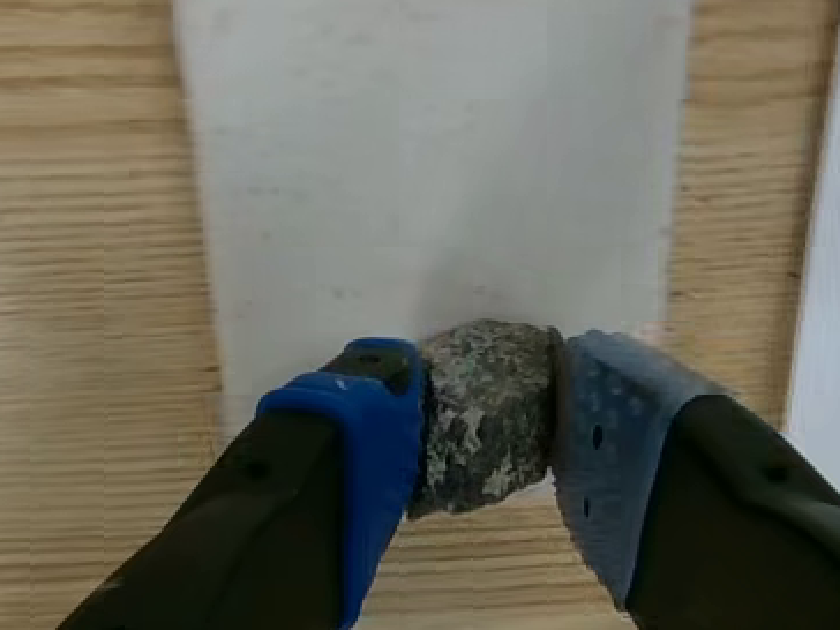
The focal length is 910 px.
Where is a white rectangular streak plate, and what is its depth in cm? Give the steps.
Location: (423, 84)
Edge pixels: (190, 121), (681, 121)
Size in the image = 681 - 190 = 491 px
True size ≈ 5.9 cm
Distance = focal length * true size / size in the image = 910 * 5.9 / 491 = 10.9 cm
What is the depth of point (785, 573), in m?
0.091
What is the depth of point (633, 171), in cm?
11.2
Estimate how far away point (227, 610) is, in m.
0.083
